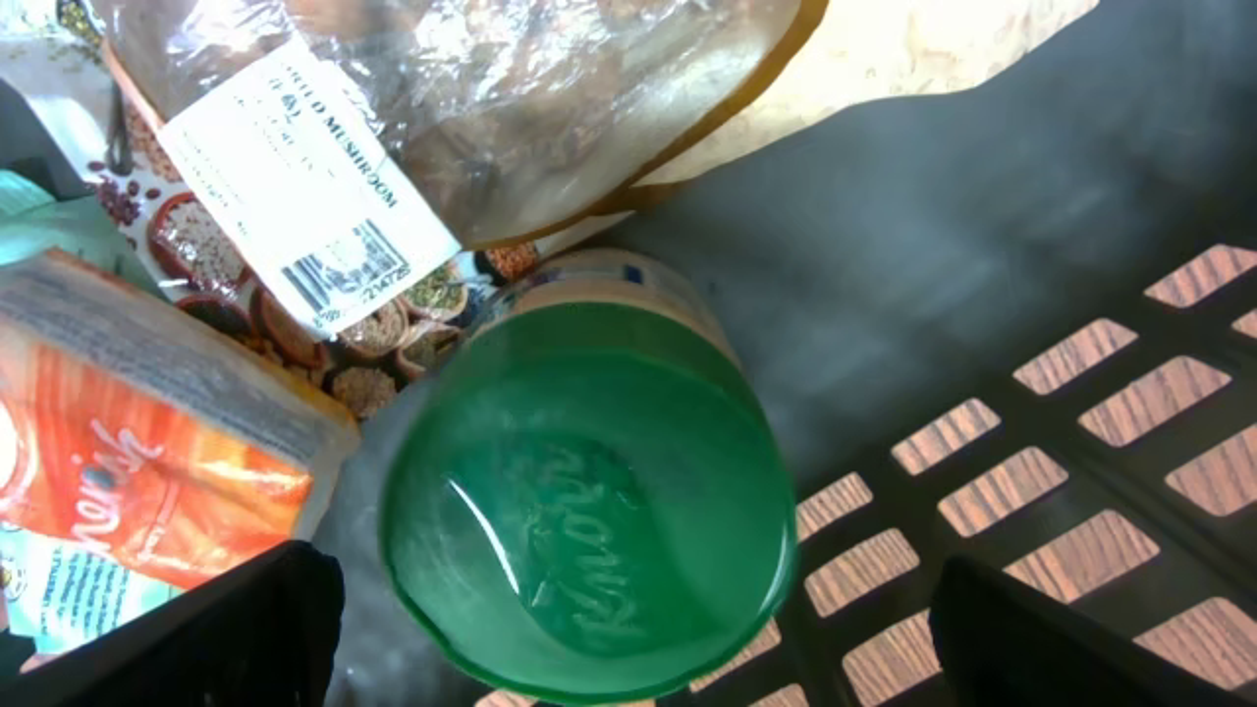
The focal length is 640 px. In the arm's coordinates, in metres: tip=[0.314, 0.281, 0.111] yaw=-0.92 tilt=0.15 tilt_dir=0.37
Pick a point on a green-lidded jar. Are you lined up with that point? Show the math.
Green-lidded jar: pixel (586, 521)
Going straight down, the gripper lands at: (623, 580)
Offset right in the picture ≈ -0.006 m
Offset up in the picture ≈ 0.011 m
Picture right, in the arm's axes = (cos(yaw), sin(yaw)) = (cos(-0.92), sin(-0.92)) = (0.606, -0.796)
Picture up, in the arm's axes = (-sin(yaw), cos(yaw)) = (0.796, 0.606)
Move = offset right × picture right + offset up × picture up = -0.006 × (0.606, -0.796) + 0.011 × (0.796, 0.606) = (0.005, 0.011) m
Target = tip + move = (0.314, 0.281) + (0.005, 0.011) = (0.319, 0.292) m
Distance to move = √(0.005² + 0.011²) = 0.012 m
Lined up (within 0.02 m)? 0.012 < 0.02, so yes
